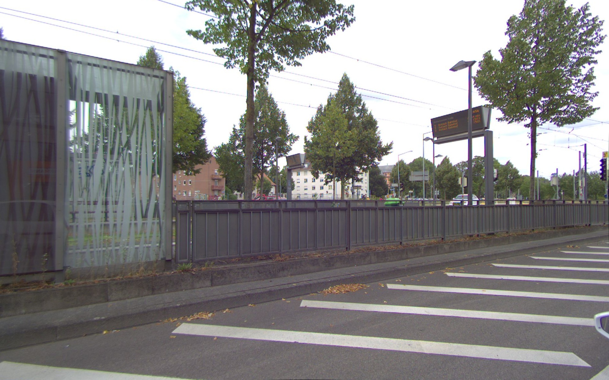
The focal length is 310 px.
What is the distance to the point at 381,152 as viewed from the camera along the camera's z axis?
37.2 metres

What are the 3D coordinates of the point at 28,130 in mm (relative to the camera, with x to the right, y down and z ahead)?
(-3307, -705, 3712)

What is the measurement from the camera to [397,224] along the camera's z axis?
664 centimetres

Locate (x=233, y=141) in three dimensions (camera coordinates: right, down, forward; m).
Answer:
(-6.78, -4.55, 29.05)

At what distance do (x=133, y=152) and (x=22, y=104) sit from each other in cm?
123

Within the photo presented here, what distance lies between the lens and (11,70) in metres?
3.66

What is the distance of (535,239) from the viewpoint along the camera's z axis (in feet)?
29.1

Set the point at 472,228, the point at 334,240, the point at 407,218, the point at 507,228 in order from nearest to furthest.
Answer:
the point at 334,240
the point at 407,218
the point at 472,228
the point at 507,228

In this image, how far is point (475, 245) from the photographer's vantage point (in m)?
7.76

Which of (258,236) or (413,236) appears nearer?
(258,236)

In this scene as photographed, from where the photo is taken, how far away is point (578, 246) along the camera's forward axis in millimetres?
8629

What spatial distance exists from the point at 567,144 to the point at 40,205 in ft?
122

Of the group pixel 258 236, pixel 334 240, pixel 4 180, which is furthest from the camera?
pixel 334 240

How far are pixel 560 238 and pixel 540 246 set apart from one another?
1350mm

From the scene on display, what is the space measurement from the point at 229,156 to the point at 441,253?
2333cm

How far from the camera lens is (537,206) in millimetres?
9889

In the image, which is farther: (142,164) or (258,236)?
(258,236)

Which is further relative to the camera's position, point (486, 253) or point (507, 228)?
point (507, 228)

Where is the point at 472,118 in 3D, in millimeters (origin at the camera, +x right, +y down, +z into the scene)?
(4731, -2021, 8919)

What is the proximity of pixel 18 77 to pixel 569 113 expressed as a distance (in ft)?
44.6

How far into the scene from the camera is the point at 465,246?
7605mm

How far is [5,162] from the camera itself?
3.60m

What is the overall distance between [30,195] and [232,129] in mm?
26643
